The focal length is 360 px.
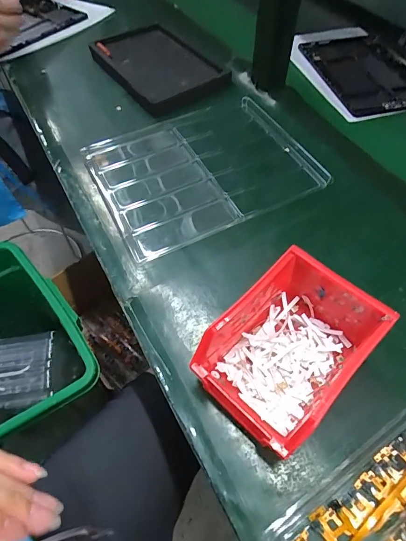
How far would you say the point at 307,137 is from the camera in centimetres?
54.5

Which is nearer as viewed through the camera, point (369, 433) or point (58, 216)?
point (369, 433)

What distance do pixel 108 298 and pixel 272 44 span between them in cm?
72.2

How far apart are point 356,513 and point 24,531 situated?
0.761 ft

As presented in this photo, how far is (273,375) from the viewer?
12.99 inches

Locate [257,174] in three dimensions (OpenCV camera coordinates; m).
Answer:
(0.075, -0.132, 0.497)

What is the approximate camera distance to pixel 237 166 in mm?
508

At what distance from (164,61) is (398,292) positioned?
0.55 m

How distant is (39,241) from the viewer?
1482 mm

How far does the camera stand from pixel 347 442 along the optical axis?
305 mm

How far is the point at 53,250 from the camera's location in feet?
4.99

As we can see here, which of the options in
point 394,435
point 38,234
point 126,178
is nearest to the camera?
point 394,435

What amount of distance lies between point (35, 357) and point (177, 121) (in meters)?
0.42

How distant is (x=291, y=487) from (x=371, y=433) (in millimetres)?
83

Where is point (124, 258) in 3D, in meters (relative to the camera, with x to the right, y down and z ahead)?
(-0.090, -0.014, 0.411)

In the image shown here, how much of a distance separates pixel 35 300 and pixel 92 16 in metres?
0.66

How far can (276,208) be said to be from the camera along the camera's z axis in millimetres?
458

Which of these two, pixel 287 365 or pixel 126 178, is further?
pixel 126 178

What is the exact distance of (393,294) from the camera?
0.39 meters

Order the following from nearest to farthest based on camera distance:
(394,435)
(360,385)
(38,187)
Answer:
(394,435) → (360,385) → (38,187)

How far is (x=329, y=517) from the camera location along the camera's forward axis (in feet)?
0.89

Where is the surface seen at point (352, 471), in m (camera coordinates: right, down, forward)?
(0.120, 0.161, 0.290)

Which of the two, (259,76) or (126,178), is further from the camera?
(259,76)
